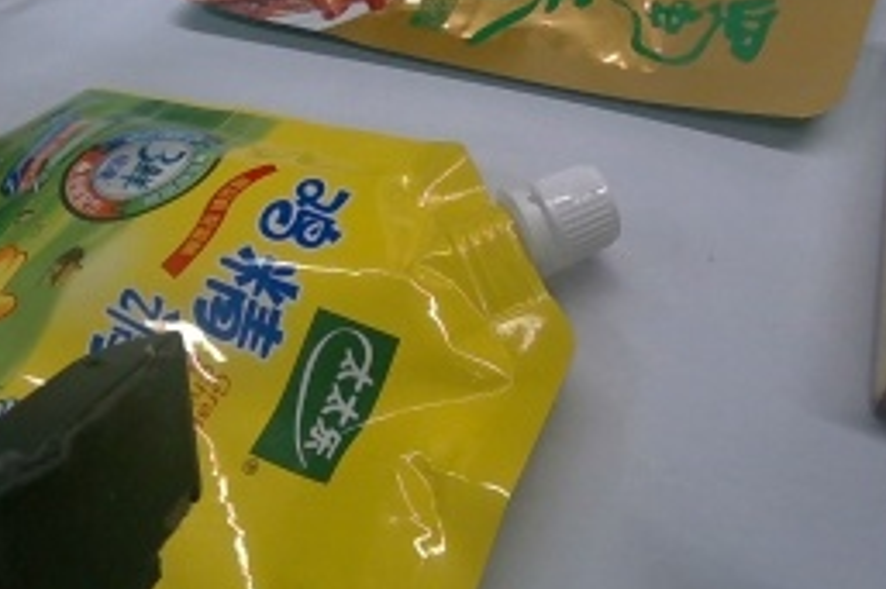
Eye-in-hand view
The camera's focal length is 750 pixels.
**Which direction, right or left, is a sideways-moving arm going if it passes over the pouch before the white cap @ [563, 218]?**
right

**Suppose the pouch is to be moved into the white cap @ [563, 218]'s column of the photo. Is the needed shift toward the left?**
no

